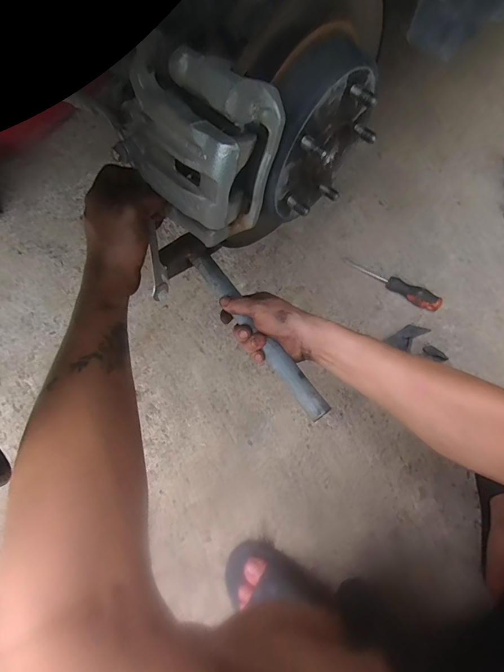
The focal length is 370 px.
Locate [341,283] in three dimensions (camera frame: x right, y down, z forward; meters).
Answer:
(0.174, -0.101, 0.726)

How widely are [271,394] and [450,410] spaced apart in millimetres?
315

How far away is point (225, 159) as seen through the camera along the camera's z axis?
284 millimetres

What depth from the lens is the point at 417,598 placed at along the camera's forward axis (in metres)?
0.534

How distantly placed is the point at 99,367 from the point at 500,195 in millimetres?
880

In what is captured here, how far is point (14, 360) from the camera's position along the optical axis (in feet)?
2.218

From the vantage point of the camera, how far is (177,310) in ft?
2.302

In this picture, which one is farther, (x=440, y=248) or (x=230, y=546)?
(x=440, y=248)

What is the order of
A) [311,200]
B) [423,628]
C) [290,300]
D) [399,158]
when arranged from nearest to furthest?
1. [311,200]
2. [423,628]
3. [290,300]
4. [399,158]

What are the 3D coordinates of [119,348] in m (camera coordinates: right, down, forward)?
(-0.105, 0.010, 0.297)

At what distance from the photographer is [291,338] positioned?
439mm

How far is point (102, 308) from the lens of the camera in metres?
0.295

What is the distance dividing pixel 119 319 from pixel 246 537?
0.419 meters

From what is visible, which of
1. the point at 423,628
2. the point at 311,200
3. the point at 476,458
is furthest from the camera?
the point at 423,628

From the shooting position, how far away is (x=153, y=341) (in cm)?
68.5

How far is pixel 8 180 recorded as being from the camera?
795mm

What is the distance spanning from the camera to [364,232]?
76.4 centimetres

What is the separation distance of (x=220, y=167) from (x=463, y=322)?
59.7 cm

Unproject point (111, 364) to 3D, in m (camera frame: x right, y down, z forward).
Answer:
(-0.104, 0.021, 0.277)

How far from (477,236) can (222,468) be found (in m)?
0.669

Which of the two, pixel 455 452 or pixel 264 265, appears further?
pixel 264 265

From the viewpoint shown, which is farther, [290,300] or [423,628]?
[290,300]

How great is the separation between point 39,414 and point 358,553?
1.683 ft
